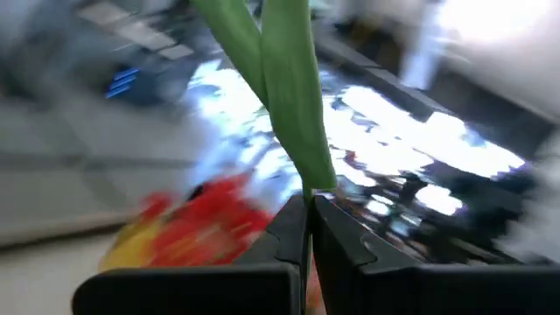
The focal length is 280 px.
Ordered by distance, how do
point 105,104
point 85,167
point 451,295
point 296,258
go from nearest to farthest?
point 451,295
point 296,258
point 85,167
point 105,104

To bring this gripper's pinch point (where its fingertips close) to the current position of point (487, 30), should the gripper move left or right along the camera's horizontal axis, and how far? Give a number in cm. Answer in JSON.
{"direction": "right", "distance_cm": 229.7}

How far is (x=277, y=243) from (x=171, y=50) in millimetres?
3814

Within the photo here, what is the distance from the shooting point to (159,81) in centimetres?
338.3

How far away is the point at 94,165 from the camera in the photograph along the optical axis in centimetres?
205.9

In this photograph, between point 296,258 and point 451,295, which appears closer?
point 451,295

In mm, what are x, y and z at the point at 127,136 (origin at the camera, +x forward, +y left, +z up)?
(2729, 1509, 234)

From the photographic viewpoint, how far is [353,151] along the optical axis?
4.630 m

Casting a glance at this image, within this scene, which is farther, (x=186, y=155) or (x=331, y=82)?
(x=331, y=82)

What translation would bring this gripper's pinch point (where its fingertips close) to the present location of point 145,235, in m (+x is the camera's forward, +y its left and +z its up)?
(0.286, 0.203, -0.087)

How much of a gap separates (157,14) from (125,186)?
2.127 meters

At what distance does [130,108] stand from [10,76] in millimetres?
1012

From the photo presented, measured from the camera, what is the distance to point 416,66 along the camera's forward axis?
13.708 ft

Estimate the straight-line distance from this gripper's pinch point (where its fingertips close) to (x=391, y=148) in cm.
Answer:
472.5

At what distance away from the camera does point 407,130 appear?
14.644 ft

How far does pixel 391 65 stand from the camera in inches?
174.01

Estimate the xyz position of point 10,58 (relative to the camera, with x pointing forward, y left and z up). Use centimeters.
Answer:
(248.5, 241.5, 90.3)

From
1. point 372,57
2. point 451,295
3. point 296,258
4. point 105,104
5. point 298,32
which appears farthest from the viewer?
point 372,57

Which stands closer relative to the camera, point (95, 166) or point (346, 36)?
point (95, 166)

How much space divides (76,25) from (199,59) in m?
1.400

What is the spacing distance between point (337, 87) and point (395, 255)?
4870 millimetres

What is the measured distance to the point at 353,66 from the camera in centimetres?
460.2

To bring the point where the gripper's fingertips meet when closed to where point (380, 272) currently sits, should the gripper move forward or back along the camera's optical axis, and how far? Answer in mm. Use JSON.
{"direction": "back", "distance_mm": 62}

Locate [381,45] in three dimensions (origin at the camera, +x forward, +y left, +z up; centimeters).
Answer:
(443.9, -156.1, 181.6)

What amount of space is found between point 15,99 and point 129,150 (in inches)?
34.32

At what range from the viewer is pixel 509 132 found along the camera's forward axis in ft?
13.481

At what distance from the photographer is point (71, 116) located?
243.2 cm
